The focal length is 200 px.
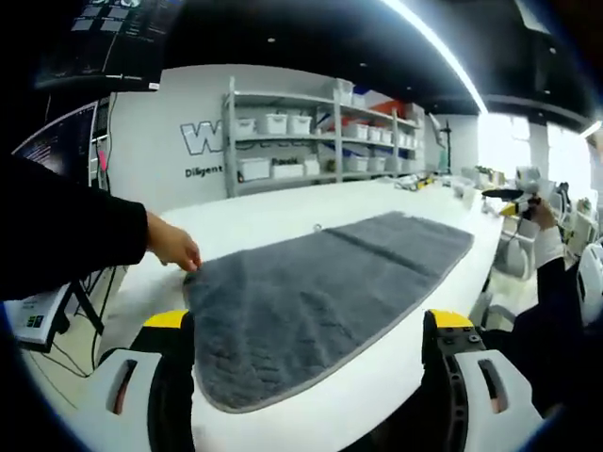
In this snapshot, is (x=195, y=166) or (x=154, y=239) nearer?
(x=154, y=239)

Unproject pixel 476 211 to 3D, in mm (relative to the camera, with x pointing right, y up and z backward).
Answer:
(842, 68, -711)

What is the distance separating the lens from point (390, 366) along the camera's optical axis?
16.2 cm

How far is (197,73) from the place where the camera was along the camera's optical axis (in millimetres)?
1906

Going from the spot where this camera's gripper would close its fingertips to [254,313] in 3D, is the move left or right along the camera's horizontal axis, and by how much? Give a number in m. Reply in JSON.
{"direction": "left", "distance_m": 0.068}

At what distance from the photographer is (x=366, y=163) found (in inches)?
136.15

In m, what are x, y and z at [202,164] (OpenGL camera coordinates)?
(-1.401, 0.830, -2.383)

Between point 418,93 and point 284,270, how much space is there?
5287 mm

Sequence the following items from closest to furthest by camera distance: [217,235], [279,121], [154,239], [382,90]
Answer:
[154,239], [217,235], [279,121], [382,90]

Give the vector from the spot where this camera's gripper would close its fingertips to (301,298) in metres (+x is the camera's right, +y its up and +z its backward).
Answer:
(-0.002, -0.059, -0.164)

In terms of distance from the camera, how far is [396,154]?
3488 mm

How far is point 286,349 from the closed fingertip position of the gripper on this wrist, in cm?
11.9

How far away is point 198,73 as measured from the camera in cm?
191.2

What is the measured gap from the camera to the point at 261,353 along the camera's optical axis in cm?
19.0

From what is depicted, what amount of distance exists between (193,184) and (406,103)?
17.751 ft

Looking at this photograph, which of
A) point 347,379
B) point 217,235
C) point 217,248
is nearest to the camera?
point 347,379

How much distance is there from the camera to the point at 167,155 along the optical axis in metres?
2.068

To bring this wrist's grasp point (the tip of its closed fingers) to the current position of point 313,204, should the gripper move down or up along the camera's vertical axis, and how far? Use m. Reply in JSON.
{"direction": "up", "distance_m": 0.137}

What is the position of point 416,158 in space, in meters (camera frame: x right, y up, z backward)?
(2.932, 1.741, -4.439)

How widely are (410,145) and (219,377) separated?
15.997ft

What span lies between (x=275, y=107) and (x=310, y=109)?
2.113 ft

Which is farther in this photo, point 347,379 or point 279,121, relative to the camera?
point 279,121

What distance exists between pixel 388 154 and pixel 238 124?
3451 mm

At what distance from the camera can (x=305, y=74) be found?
2.758 meters

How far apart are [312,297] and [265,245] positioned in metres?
0.224

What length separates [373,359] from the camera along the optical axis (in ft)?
0.581
